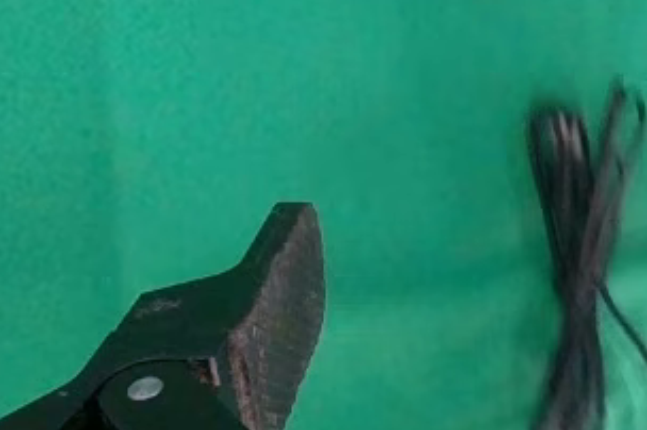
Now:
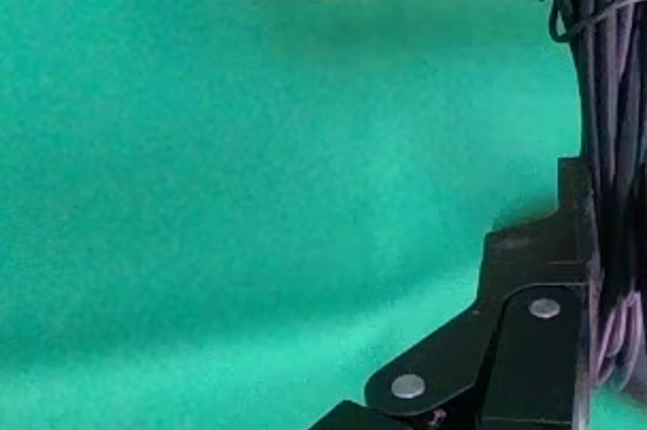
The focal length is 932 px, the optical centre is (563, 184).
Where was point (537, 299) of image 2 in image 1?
on the gripper
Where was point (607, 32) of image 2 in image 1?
moved
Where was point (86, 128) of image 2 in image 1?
out of view
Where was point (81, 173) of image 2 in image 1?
out of view
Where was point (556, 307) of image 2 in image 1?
on the gripper
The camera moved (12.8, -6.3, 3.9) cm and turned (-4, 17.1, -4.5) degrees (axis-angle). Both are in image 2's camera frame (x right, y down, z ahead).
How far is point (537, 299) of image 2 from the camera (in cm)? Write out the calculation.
Same point in image 1: it moves with the camera, so can't triangulate
Depth: about 11.7 cm
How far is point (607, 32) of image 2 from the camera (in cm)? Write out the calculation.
Same point in image 1: it moved, so can't triangulate
Depth: about 13.9 cm
